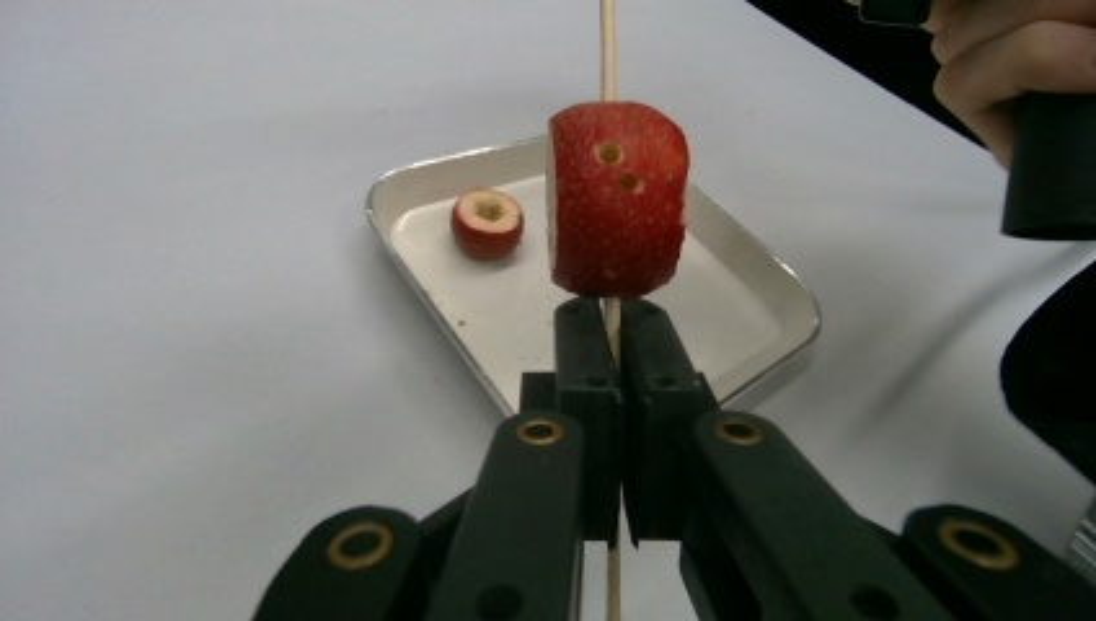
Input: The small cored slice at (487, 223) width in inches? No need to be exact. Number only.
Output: 1
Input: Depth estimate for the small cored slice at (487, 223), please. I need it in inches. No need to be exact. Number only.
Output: 9
